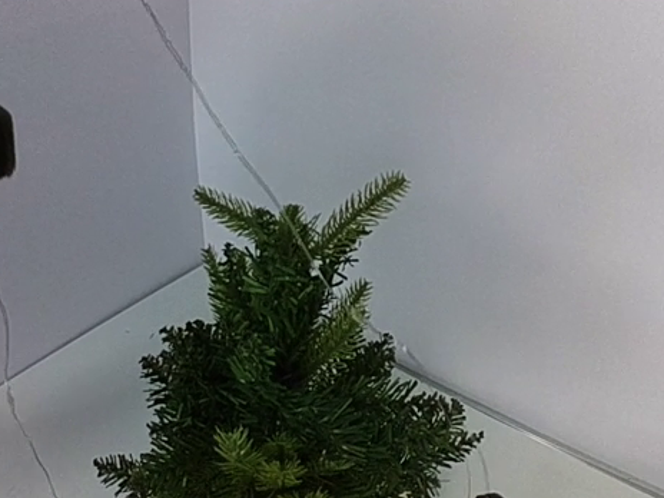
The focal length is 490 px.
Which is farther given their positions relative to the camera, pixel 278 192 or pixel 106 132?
pixel 278 192

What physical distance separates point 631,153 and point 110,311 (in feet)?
2.59

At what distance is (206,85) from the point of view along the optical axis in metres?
0.74

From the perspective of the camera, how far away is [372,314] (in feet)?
2.41

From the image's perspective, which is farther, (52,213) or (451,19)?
(52,213)

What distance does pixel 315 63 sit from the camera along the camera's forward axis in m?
0.61

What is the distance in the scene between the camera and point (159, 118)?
730 millimetres

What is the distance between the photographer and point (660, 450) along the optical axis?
1.699 feet

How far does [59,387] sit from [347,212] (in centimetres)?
59.7

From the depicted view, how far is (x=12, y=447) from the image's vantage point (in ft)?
1.74

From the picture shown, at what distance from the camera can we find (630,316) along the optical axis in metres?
0.49

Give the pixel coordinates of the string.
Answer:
[202,98]

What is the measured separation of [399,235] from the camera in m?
0.65

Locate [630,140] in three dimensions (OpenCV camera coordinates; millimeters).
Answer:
(299, -111, 426)

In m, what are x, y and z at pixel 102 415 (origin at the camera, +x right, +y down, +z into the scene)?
(-0.316, 0.227, 0.600)

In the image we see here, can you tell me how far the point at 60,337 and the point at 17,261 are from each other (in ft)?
0.54

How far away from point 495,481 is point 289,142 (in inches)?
21.16

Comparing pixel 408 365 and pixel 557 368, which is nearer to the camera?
pixel 557 368
